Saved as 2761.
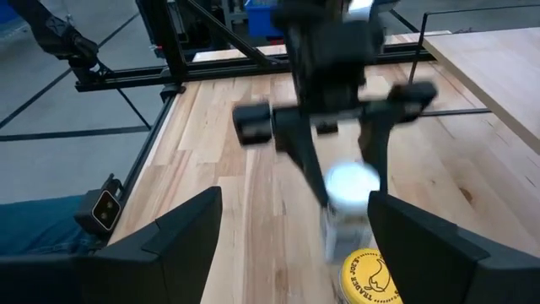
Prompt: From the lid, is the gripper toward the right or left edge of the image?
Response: left

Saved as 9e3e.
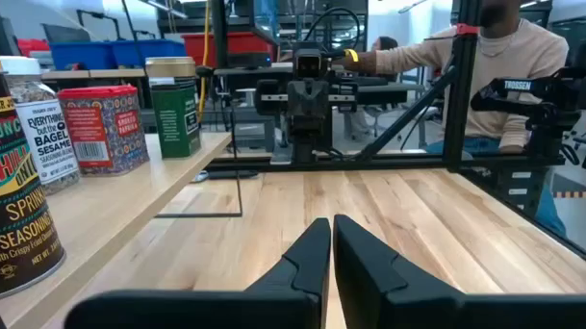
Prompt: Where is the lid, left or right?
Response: left

